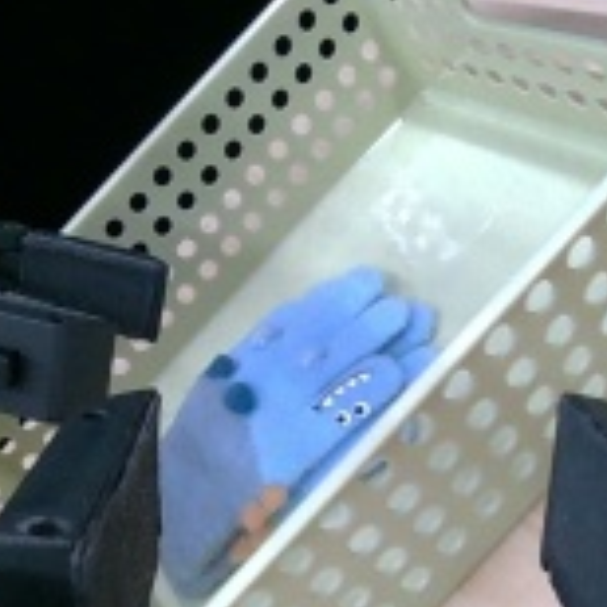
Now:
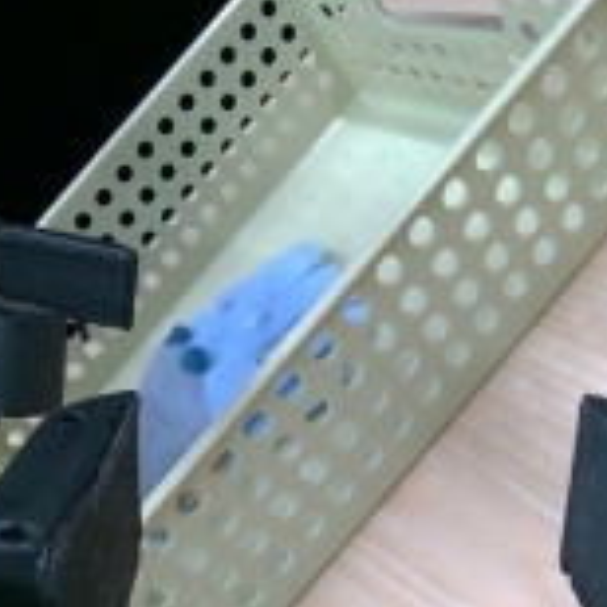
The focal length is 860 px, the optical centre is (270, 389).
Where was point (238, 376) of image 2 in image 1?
[290, 422]
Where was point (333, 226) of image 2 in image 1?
[394, 245]
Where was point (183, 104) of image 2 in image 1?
[230, 100]
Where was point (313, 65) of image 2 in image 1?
[375, 59]
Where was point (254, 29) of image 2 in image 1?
[313, 17]
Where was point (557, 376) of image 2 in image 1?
out of view
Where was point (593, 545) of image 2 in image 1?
on the gripper
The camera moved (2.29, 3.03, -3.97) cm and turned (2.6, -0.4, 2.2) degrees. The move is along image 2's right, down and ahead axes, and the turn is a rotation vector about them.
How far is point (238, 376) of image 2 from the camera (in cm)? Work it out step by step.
In image 1: (290, 422)
Lens distortion: small
Without the rotation = (290, 422) rotated by (-2.6, 0.4, -2.2) degrees = (298, 460)
Disparity in y = 460 − 376 = 84 px
Pixels from centre = 460 − 389 = 71 px
Depth = (focal length × move down − pixels from centre × move ahead) / disparity = (860 × 3.03 − 71 × (-3.97)) / 84 = (2605.8 − (-281.87)) / 84 = 2887.67 / 84 = 34.4 cm
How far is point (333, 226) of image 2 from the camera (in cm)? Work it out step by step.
In image 1: (394, 245)
Lens distortion: small
Without the rotation = (394, 245) rotated by (-2.6, 0.4, -2.2) degrees = (394, 280)
Disparity in x = 394 − 333 = 61 px
Pixels from centre = 394 − 270 = 124 px
Depth = (focal length × move right − pixels from centre × move ahead) / disparity = (860 × 2.29 − 124 × (-3.97)) / 61 = (1969.4 − (-492.28)) / 61 = 2461.68 / 61 = 40.4 cm
